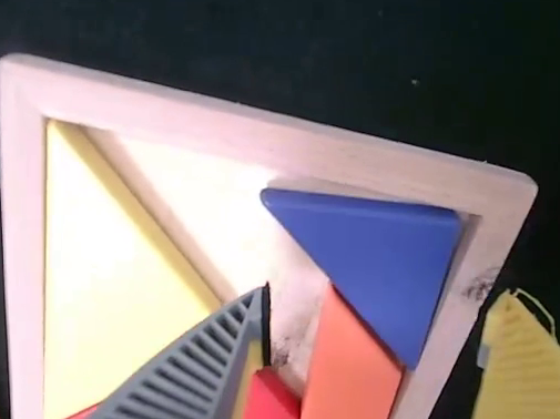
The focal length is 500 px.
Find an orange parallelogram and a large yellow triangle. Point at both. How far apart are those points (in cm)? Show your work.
Orange parallelogram: at (347, 382), depth ~ 16.0 cm
Large yellow triangle: at (110, 278), depth ~ 14.6 cm
Difference across the image ~ 7.8 cm
Depth difference = 16.0 - 14.6 = 1.4 cm
Straight-line distance = sqrt(difference across the image**2 + depth difference**2) = sqrt(7.8**2 + 1.4**2) = 7.9 cm
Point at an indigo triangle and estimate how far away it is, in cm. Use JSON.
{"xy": [370, 243], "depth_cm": 13.8}
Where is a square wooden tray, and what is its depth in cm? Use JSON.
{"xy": [287, 145], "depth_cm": 12.8}
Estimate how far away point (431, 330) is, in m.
0.152
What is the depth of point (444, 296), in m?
0.148
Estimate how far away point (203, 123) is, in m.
0.126
